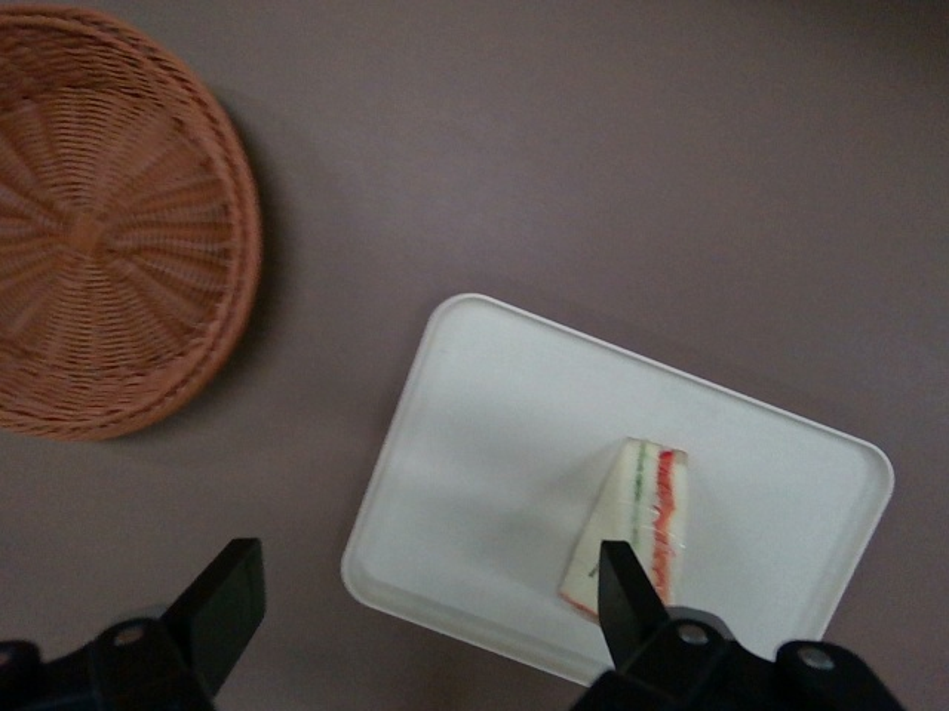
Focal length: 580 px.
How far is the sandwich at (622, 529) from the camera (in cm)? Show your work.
Physical size ≈ 7.6 cm
Endpoints: (587, 517), (681, 549)
Size in the image = √((681 − 587)² + (549 − 517)²) = 99 px
Distance = focal length × physical size / size in the image = 580 × 7.6 / 99 = 44.5 cm
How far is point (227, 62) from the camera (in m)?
0.424
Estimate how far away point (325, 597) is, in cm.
46.8
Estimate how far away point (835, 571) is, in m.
0.449
